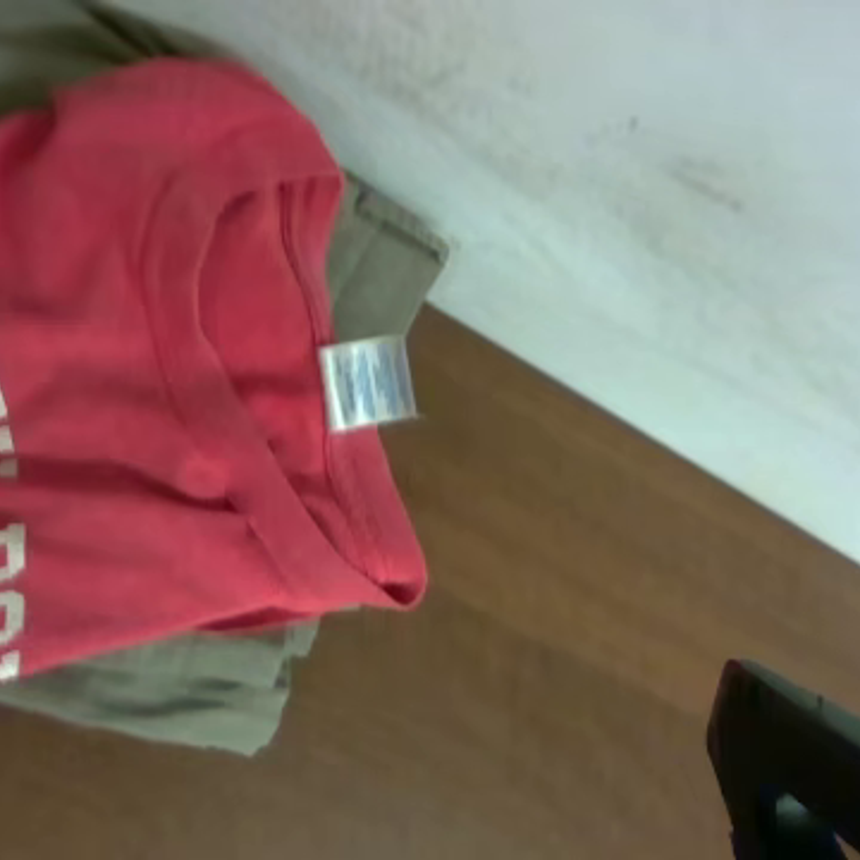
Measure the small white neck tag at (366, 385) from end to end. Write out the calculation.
True span ≈ 3.4 cm
Edges: (358, 340), (374, 425)
Span in the image = √((374 - 358)² + (425 - 340)²) = 86 px
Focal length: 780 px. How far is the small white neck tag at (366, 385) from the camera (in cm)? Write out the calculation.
Distance from the camera = focal length · true span / span in the image = 780 · 3.4 / 86 = 30.8 cm
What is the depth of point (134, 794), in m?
0.34
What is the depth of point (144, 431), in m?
0.29
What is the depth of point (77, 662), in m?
0.30
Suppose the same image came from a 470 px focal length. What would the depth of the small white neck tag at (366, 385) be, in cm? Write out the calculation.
Distance from the camera = focal length · true span / span in the image = 470 · 3.4 / 86 = 18.6 cm
